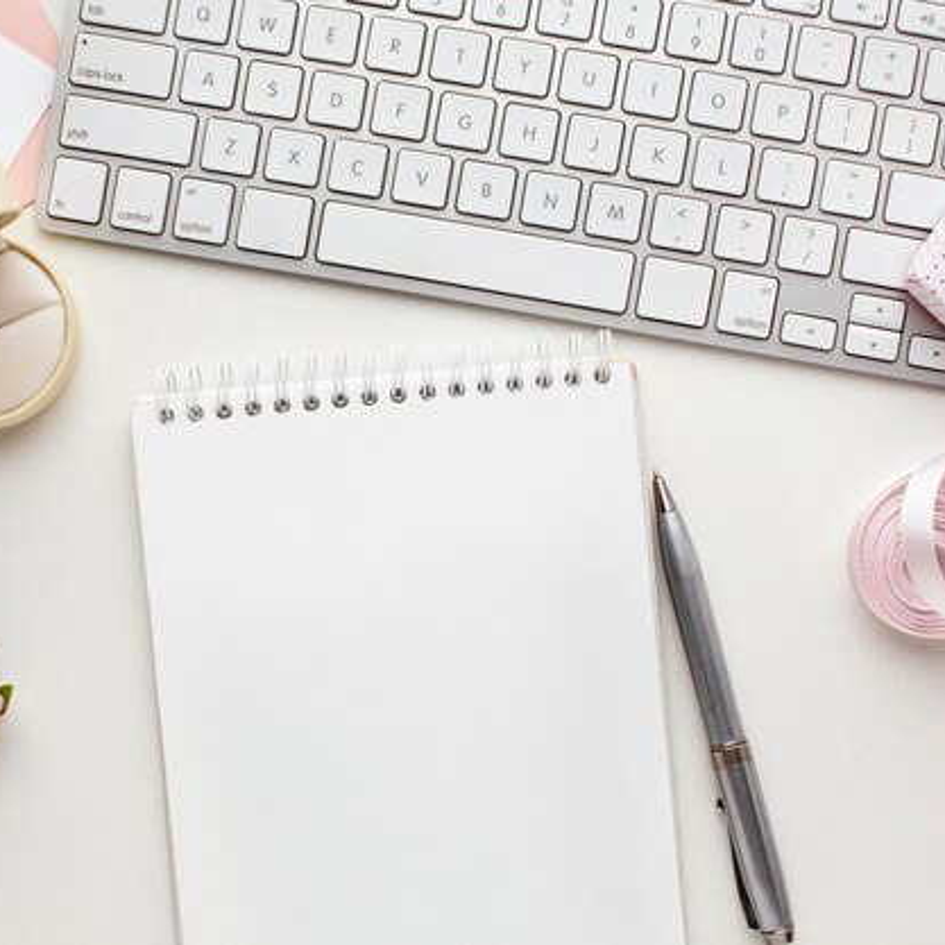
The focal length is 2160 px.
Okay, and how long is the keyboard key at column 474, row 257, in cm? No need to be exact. Roughly 9 centimeters at its longest.
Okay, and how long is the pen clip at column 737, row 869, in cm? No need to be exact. Roughly 4 centimeters at its longest.
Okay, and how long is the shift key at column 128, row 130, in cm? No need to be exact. Roughly 4 centimeters at its longest.
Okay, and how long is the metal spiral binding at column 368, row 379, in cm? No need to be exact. Roughly 13 centimeters at its longest.
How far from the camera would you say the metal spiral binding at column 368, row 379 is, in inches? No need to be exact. 25 inches, roughly.
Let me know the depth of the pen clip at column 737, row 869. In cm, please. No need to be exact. 62 centimeters.
